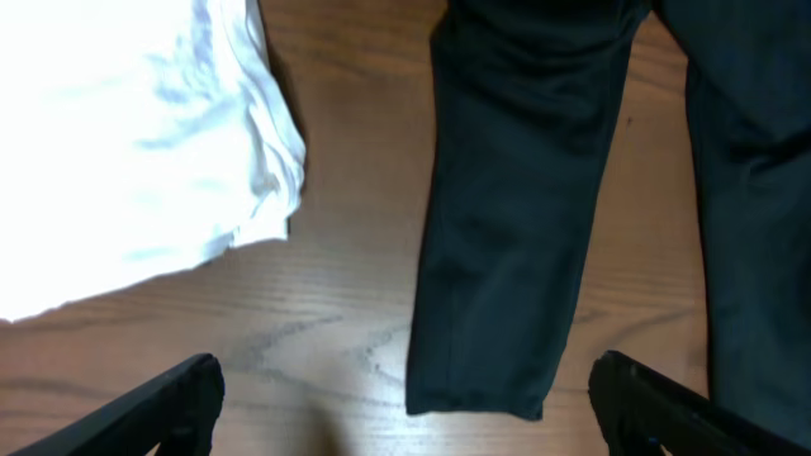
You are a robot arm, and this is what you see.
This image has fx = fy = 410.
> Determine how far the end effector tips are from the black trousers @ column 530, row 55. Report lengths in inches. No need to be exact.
11 in.
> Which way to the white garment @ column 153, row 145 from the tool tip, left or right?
Pretty sure it's left.
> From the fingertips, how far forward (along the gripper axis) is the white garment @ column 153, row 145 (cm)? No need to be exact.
Around 16 cm forward.
